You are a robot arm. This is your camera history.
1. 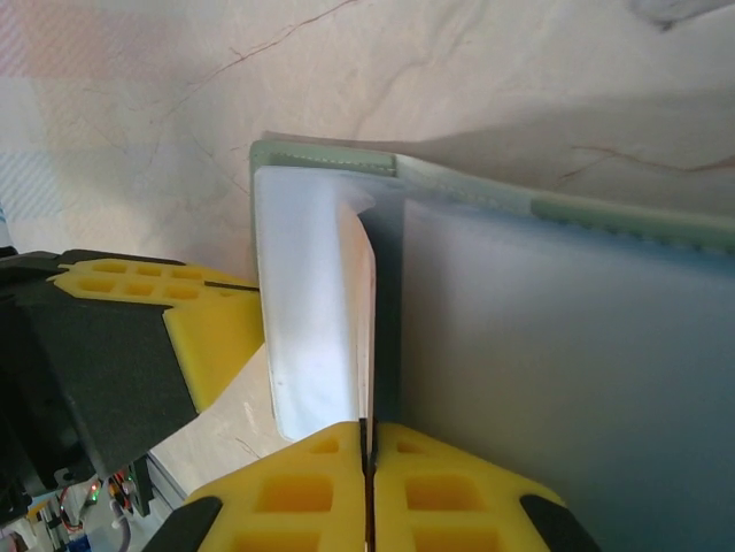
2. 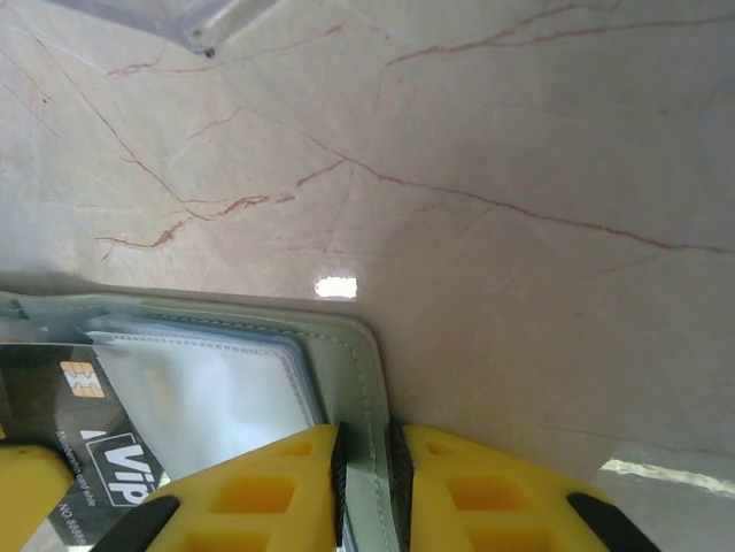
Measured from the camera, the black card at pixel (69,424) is 119 millimeters away.
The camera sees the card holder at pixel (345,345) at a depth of 83 millimeters.
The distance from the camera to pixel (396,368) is 83 millimeters.
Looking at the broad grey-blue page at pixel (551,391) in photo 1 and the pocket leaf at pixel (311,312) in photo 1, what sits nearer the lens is the broad grey-blue page.
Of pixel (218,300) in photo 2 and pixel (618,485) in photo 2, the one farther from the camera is pixel (218,300) in photo 2.
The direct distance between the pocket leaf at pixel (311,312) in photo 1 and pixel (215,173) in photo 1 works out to 70 millimeters.
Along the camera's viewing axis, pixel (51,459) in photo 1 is 132 millimeters out.
